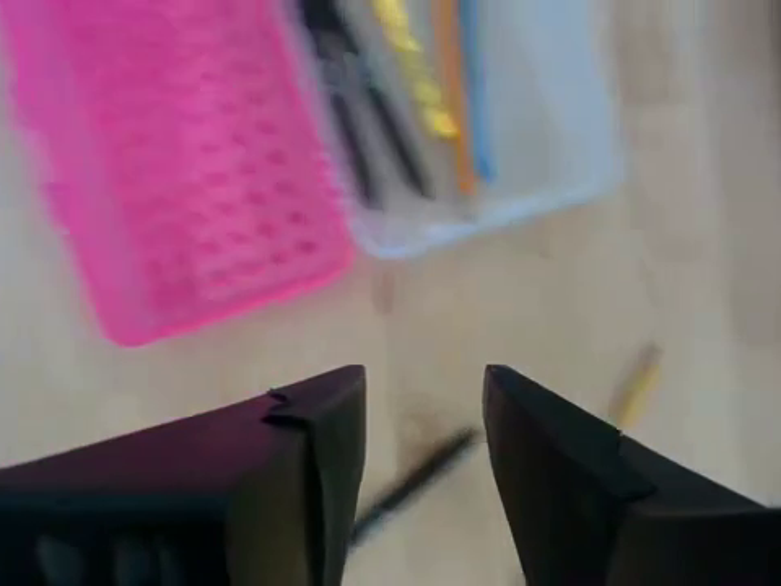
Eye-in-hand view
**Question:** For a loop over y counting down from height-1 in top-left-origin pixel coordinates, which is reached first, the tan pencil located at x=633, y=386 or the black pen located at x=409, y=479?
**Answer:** the black pen

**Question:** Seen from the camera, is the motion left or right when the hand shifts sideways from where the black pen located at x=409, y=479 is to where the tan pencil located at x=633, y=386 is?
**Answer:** right

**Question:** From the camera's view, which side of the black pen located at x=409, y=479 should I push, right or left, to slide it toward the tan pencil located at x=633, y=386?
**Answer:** left

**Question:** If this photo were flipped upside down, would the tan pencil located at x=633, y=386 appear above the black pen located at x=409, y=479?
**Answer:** no

